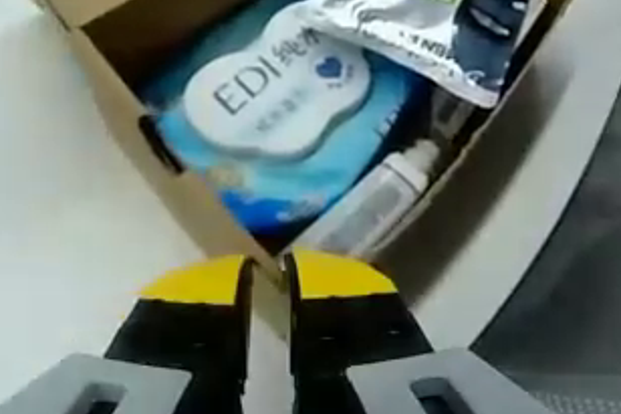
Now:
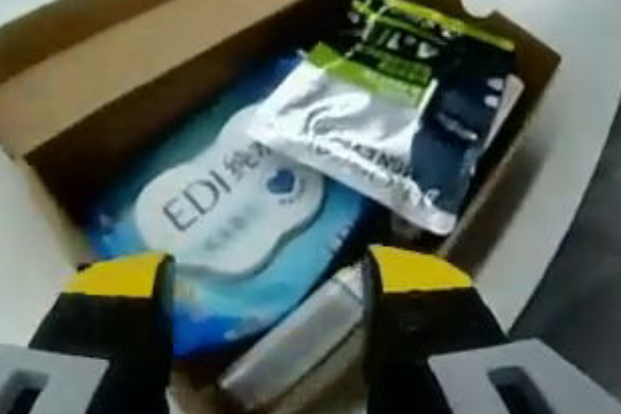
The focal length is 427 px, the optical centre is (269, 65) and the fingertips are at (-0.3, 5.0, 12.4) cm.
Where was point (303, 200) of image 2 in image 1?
[351, 85]
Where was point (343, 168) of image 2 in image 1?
[391, 49]
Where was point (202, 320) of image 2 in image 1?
[253, 202]
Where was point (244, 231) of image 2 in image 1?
[295, 113]
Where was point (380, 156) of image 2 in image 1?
[423, 41]
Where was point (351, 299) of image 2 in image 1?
[405, 185]
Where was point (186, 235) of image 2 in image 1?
[237, 117]
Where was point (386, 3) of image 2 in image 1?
out of view
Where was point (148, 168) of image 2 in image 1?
[197, 57]
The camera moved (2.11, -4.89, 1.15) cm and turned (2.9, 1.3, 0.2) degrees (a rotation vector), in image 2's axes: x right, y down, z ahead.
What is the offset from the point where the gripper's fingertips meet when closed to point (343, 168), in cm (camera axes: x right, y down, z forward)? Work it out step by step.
Match in image 1: (391, 49)
Lens distortion: small
Without the rotation = (391, 49) rotated by (-2.9, -1.3, -0.2) degrees = (380, 70)
Shift in y = 70 - 168 = -98 px
Pixels from centre = 70 - 65 = 5 px
Depth = (focal length * move down - pixels from centre * move ahead) / shift = (427 * (-4.89) - 5 * 1.15) / (-98) = (-2088.03 - 5.75) / (-98) = -2093.78 / (-98) = 21.4 cm
Right of the camera ≈ 3.8 cm
Down from the camera ≈ 5.3 cm
Offset = (right, down, depth) - fingertips = (3.8, 5.3, 21.4) - (-0.3, 5.0, 12.4) = (4.1, 0.3, 9.0) cm
Would the fingertips close on that exact spot? no
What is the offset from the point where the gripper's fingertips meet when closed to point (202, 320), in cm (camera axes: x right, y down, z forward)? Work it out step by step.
Match in image 1: (253, 202)
Lens distortion: too large to triangulate
Estimated depth ≈ 17.7 cm
Right of the camera ≈ -3.2 cm
Down from the camera ≈ 12.2 cm
Offset = (right, down, depth) - fingertips = (-3.2, 12.2, 17.7) - (-0.3, 5.0, 12.4) = (-2.9, 7.2, 5.3) cm
Would the fingertips close on that exact spot? no
